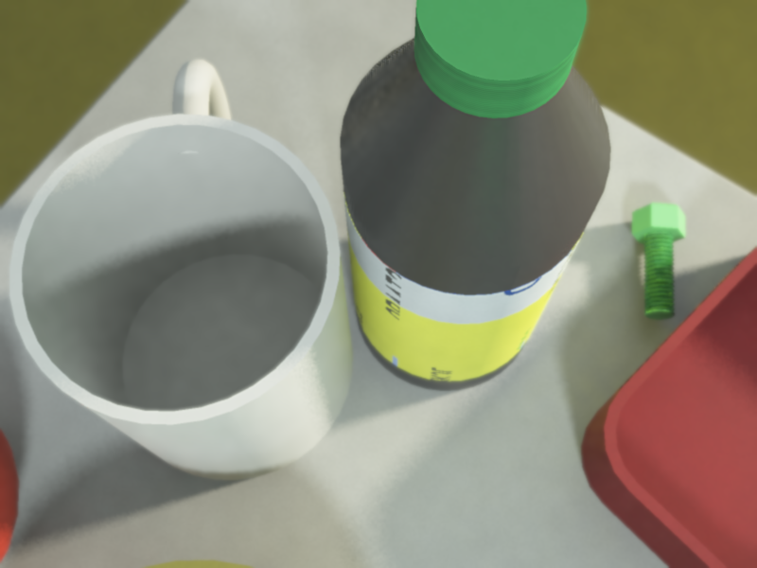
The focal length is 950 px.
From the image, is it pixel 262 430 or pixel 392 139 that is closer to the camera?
pixel 392 139

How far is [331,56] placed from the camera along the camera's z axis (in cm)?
35.8

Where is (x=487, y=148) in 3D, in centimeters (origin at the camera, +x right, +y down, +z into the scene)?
(2.1, -2.6, 18.3)

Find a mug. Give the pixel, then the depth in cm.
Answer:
(189,288), 32.4 cm

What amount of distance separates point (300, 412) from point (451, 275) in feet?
0.235

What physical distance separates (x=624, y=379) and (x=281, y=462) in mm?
117

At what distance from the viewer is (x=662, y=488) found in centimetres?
30.2

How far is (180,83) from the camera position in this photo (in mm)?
260

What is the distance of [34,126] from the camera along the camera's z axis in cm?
131.2

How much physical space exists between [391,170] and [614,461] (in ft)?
0.411

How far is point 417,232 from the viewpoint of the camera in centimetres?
20.1

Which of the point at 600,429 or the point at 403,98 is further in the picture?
the point at 600,429

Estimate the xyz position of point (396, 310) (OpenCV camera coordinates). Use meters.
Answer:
(0.005, 0.007, 0.248)

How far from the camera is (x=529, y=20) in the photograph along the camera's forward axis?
16.5 centimetres

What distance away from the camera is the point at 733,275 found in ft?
0.956

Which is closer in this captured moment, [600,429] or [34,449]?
[600,429]

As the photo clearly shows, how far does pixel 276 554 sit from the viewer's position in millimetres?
299

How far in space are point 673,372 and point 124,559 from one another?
188 mm
